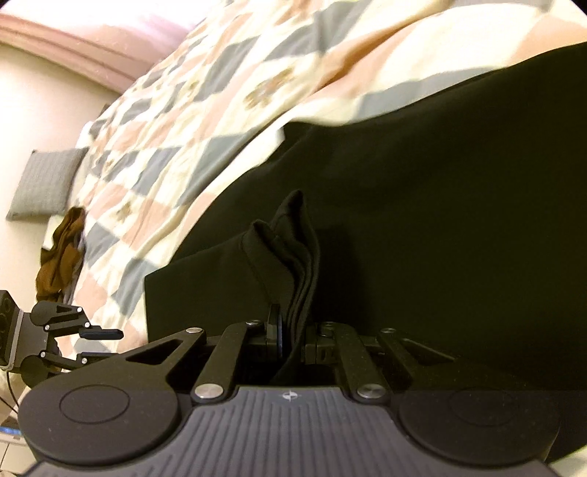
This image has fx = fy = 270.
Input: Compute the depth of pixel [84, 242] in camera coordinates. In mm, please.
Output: It's 606 mm away.
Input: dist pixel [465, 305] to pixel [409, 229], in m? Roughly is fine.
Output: Best guess: 0.05 m.
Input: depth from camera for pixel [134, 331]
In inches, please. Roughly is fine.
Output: It's about 15 in away.
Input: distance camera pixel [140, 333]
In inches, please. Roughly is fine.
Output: Somewhere near 14 in.
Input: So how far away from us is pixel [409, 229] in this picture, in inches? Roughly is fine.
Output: Around 5 in.
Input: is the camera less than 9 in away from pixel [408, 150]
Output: yes
